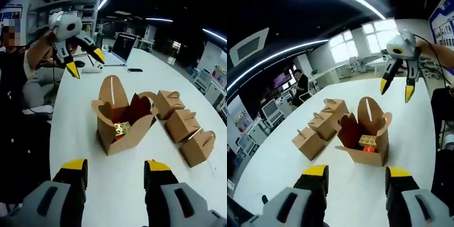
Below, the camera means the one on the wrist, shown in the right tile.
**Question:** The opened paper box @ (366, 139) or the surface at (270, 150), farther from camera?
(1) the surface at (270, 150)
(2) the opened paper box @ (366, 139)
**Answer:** 1

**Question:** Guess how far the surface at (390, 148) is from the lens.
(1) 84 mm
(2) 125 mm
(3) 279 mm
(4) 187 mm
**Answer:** 3

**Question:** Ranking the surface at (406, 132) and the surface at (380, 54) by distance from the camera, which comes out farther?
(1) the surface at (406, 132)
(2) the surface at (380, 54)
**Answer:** 2

